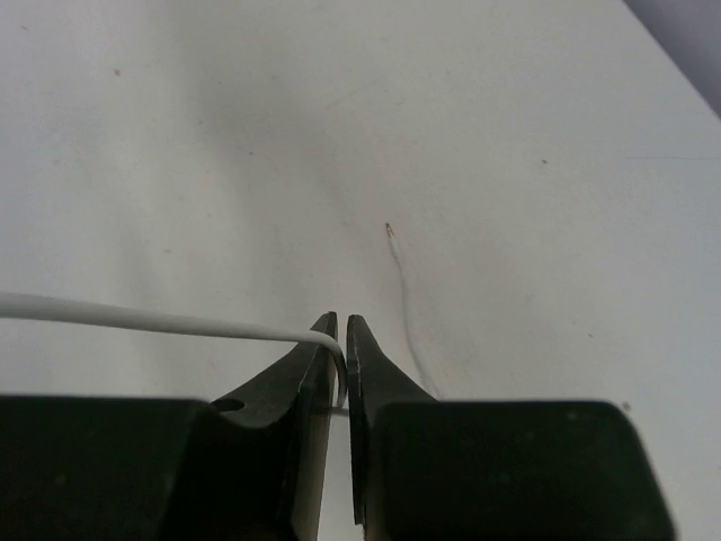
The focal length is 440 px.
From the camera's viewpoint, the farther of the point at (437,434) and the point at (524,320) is the point at (524,320).
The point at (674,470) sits 306 millimetres from the camera.
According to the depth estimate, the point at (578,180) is 376 millimetres from the camera.
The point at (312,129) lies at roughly 399 millimetres from the camera.
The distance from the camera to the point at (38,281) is 360 millimetres.
